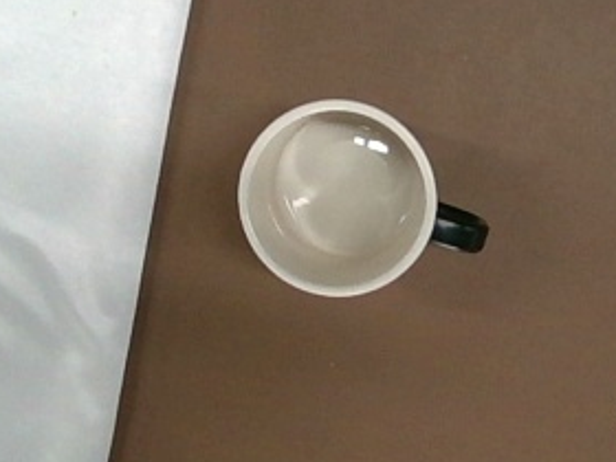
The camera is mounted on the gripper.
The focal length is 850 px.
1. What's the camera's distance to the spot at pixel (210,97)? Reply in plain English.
Approximately 49.7 cm.
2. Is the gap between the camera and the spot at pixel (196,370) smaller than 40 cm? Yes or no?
No
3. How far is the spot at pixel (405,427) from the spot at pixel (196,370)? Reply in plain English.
Best guess: 13.1 cm.
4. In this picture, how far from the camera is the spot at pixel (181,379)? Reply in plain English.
It's about 52.2 cm away.
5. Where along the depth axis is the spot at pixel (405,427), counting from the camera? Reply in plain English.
Approximately 50.9 cm.
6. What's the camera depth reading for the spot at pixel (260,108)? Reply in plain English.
That's 49.4 cm.
